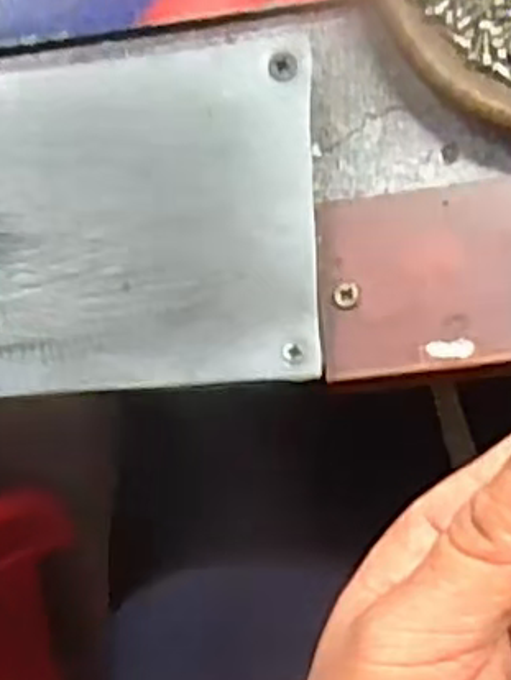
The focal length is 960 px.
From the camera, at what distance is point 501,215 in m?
0.269

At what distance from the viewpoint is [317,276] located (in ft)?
0.893

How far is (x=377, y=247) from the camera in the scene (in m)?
0.271

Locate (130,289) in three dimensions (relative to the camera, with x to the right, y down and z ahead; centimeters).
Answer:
(-3.5, -1.4, 27.3)

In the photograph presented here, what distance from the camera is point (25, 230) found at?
0.280 metres

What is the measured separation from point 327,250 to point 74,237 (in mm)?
72

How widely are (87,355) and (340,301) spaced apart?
73 mm

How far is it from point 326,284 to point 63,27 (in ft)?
0.361

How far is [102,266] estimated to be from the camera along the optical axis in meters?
0.275

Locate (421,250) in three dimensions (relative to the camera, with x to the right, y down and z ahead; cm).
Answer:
(4.5, -2.4, 26.9)

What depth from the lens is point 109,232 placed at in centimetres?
27.6

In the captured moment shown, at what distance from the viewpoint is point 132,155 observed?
0.912ft

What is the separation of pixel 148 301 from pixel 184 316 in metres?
0.011

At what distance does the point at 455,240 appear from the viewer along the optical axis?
0.269 metres

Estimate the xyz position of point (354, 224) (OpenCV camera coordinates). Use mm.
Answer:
(27, -32, 273)

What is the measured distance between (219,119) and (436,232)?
0.068m

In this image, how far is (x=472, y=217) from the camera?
0.270 meters

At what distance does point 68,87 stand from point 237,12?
0.053m
